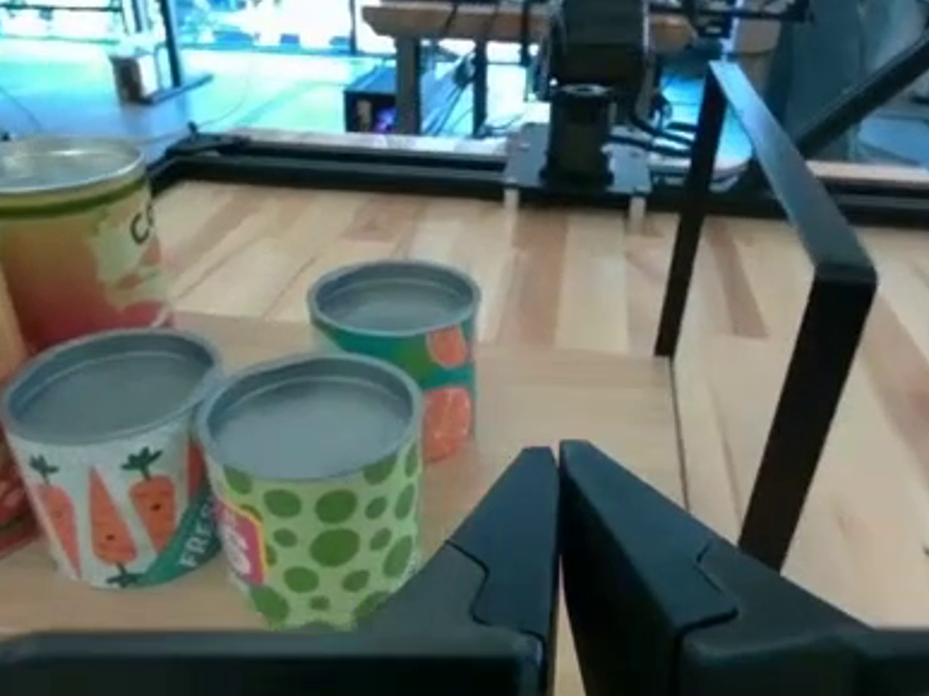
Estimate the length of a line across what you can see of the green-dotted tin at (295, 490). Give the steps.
Physical size ≈ 5.7 cm
Opposite edges: (219, 494), (421, 486)
Apparent size = √((421 − 219)² + (494 − 486)²) = 202 px
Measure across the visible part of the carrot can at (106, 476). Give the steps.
Physical size ≈ 8.4 cm
Opposite edges: (106, 332), (106, 586)
Apparent size = 586 − 332 = 254 px
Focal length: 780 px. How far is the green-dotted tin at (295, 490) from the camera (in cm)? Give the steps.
Distance = focal length × physical size ÷ apparent size = 780 × 5.7 ÷ 202 = 22.0 cm
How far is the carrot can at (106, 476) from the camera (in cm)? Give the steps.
Distance = focal length × physical size ÷ apparent size = 780 × 8.4 ÷ 254 = 25.8 cm
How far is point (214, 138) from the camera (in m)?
0.761
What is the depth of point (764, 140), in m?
0.212
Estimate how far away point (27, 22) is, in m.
3.826
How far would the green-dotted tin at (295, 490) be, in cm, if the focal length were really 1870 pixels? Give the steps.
Distance = focal length × physical size ÷ apparent size = 1870 × 5.7 ÷ 202 = 52.8 cm
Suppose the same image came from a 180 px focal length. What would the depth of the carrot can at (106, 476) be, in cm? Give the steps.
Distance = focal length × physical size ÷ apparent size = 180 × 8.4 ÷ 254 = 6.0 cm
